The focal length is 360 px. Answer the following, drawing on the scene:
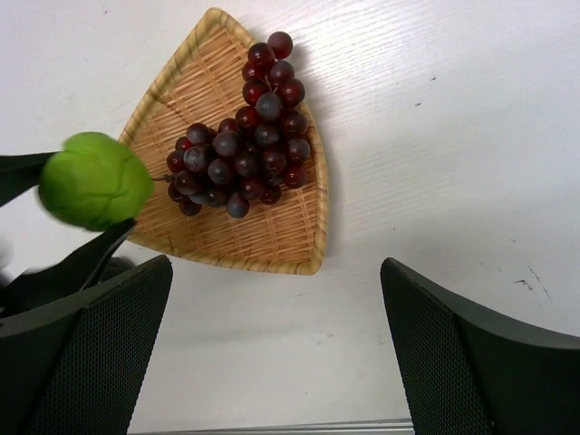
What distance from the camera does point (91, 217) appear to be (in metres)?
0.234

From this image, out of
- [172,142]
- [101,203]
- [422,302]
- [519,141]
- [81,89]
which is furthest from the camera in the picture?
[81,89]

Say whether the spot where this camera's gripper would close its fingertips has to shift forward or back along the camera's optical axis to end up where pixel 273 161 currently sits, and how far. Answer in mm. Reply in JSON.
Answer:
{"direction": "forward", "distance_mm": 120}

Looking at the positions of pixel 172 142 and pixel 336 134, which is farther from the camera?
pixel 172 142

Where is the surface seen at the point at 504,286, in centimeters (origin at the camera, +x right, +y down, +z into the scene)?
(18.6, 5.5, 30.5)

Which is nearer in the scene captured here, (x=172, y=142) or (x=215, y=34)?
(x=215, y=34)

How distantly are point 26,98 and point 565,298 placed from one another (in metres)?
0.574

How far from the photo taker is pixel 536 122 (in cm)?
26.8

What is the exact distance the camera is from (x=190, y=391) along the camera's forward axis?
1.446ft

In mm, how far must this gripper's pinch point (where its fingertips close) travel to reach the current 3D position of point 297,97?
157

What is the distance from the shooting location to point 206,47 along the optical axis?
0.293 meters

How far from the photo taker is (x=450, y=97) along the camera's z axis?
0.280 metres

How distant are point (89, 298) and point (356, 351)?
312 millimetres

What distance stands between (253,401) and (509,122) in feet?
1.272

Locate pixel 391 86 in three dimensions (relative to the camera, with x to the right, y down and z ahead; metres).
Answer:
(0.084, -0.112, 0.290)

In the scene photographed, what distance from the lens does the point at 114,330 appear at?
0.103 metres

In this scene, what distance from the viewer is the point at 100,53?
35.5cm

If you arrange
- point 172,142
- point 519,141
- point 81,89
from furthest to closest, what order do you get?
point 81,89 > point 172,142 > point 519,141

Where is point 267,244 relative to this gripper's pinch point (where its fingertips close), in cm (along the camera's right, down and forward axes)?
(-1.5, 0.3, 18.4)

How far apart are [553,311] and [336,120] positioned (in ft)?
0.811

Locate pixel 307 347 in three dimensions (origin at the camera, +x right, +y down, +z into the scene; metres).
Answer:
(0.018, 0.132, 0.377)

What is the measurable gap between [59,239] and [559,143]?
1.729ft

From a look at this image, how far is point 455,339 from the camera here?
8.2 centimetres

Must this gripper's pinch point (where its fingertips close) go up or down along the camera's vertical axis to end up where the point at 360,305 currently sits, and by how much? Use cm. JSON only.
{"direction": "down", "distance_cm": 6.5}

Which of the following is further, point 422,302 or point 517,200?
point 517,200

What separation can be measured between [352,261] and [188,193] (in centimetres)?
16.1

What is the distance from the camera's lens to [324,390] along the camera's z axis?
384 mm
